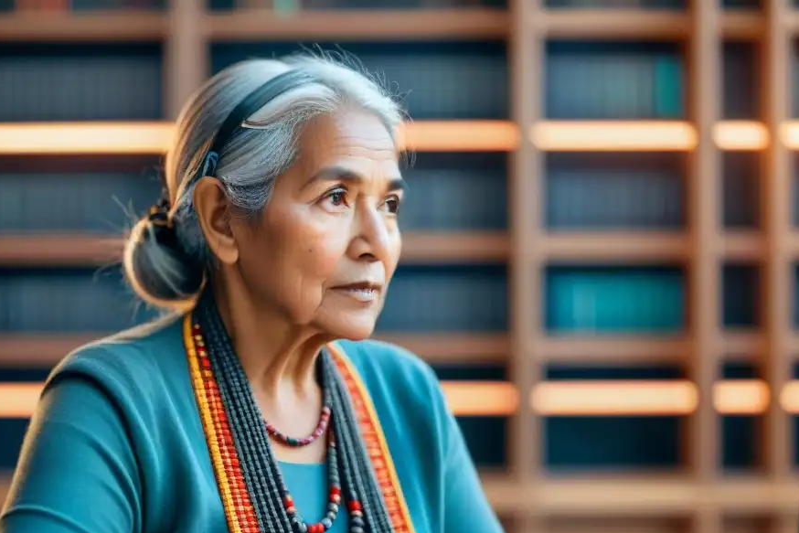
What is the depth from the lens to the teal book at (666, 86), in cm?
388.2
